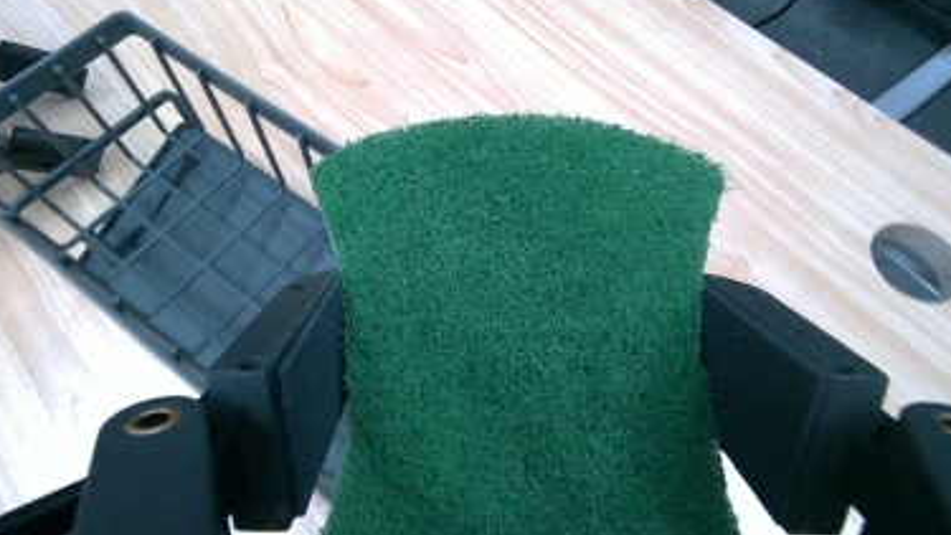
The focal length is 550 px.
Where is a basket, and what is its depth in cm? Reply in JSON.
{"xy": [155, 216], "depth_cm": 26.4}
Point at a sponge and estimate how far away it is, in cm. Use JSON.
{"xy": [531, 485], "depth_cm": 8.2}
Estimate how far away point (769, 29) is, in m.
1.405
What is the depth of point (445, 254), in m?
0.090
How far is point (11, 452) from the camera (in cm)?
24.3
